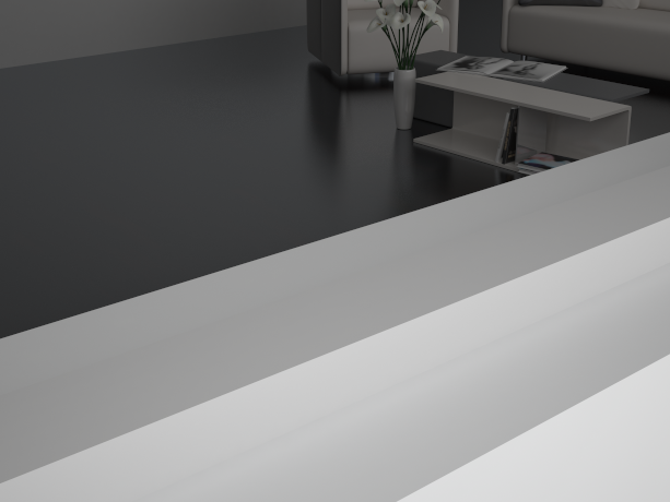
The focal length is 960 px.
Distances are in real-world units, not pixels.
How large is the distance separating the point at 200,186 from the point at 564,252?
3.15 m

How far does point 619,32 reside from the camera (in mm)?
5714

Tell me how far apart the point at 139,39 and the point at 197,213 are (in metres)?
3.52

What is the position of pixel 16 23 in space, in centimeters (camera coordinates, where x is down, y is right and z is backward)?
(-152, -213, -625)

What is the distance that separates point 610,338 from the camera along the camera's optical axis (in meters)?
0.99

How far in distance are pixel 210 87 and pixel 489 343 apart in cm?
496

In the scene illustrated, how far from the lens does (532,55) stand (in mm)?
6237

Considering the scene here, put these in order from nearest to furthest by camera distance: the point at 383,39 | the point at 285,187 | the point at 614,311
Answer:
the point at 614,311 → the point at 285,187 → the point at 383,39

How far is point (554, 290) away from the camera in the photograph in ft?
3.38

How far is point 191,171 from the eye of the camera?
4243mm

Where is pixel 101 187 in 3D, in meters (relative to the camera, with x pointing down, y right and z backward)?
(-0.27, -1.00, -4.05)

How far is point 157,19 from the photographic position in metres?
6.92

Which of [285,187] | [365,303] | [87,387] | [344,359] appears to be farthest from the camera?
[285,187]

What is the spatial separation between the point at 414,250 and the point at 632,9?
5435 mm

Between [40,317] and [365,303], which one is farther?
[40,317]

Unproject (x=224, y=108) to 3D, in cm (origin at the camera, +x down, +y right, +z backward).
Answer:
(-79, -61, -528)

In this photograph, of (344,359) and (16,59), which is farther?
(16,59)

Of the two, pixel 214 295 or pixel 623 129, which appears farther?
pixel 623 129

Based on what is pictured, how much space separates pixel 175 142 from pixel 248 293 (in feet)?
12.1

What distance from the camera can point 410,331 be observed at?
2.95 ft

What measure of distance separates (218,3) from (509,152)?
3672 mm

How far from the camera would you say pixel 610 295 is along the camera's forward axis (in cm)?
108

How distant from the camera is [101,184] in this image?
4080 millimetres
